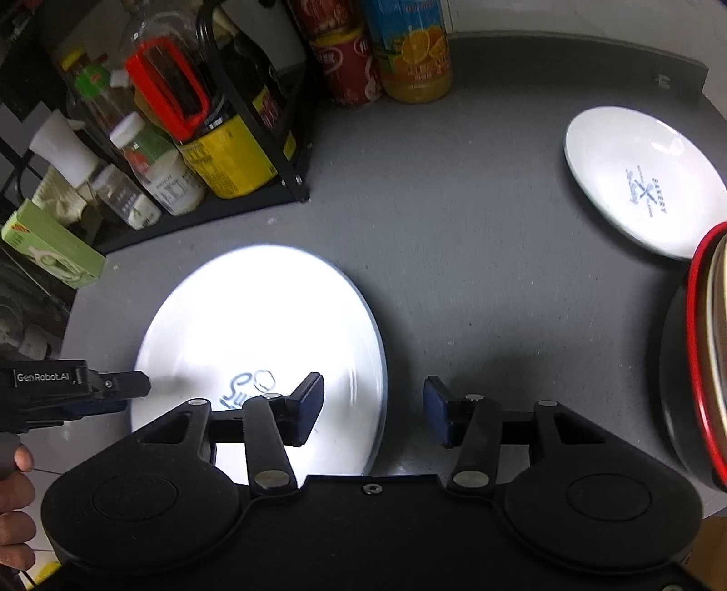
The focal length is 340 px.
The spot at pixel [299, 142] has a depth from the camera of 304 millimeters.
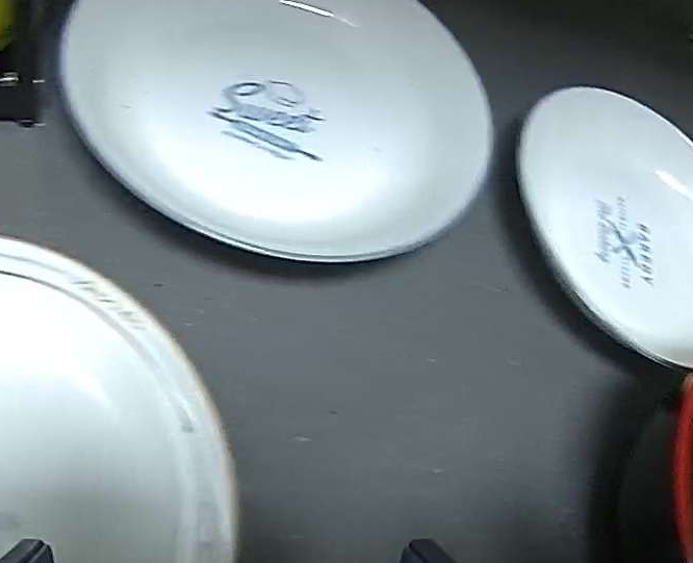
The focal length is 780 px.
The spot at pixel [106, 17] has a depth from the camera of 322 millimeters.
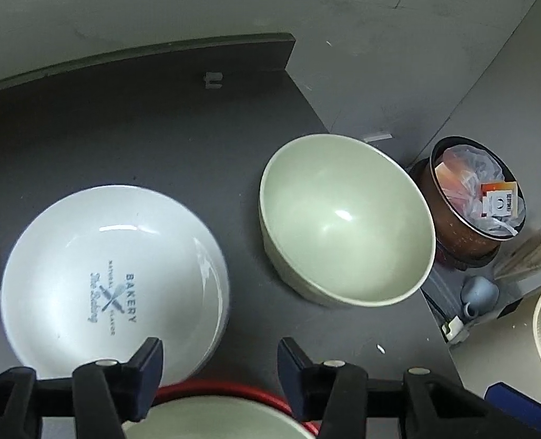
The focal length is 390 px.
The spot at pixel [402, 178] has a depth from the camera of 319 millimeters.
